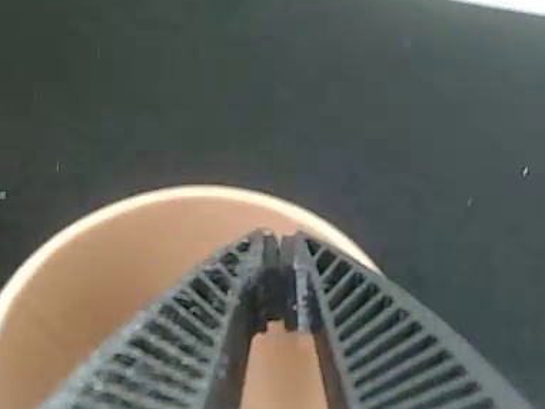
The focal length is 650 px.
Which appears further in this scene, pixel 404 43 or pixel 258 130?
pixel 404 43

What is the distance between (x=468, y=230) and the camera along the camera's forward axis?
0.957 feet

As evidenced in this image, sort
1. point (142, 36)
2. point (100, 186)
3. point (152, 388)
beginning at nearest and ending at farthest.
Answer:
point (152, 388) → point (100, 186) → point (142, 36)

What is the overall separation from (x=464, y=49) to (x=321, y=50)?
0.314 ft

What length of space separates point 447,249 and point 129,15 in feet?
0.66

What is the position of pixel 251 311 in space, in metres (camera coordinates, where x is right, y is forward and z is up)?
(-0.004, 0.120, -0.019)

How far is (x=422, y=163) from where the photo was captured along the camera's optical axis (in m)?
0.31

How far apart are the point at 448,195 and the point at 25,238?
18.3 cm

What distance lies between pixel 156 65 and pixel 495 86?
0.19 metres

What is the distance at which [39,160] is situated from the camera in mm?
272

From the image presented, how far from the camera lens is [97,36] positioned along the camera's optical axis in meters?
0.33

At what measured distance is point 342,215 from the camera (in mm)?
284

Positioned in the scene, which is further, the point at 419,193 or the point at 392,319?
the point at 419,193

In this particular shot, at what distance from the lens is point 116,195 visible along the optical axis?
268mm

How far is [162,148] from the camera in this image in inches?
11.36

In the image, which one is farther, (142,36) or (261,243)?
(142,36)

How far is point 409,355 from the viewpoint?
0.327 feet

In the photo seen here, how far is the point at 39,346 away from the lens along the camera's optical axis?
0.455 feet

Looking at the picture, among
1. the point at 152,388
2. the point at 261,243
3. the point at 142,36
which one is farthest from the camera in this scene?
the point at 142,36

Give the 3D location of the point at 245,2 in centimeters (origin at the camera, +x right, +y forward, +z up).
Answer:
(-1.6, 36.9, 11.6)

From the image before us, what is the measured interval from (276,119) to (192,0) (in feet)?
0.32

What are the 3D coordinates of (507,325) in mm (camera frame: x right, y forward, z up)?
(97, 264, -50)
